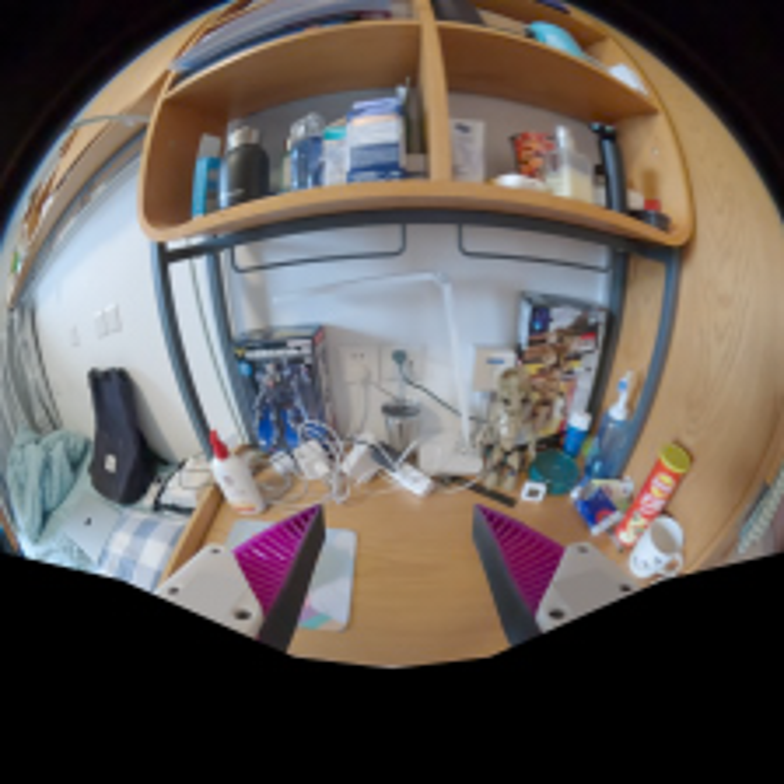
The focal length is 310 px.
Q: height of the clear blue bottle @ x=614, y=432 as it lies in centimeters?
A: 25 cm.
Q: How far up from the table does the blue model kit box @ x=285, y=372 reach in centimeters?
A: 30 cm.
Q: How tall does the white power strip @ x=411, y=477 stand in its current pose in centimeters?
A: 5 cm.
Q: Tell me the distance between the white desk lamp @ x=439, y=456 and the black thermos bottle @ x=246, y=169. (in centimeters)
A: 64 cm.
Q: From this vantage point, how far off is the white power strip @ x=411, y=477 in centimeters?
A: 59 cm.
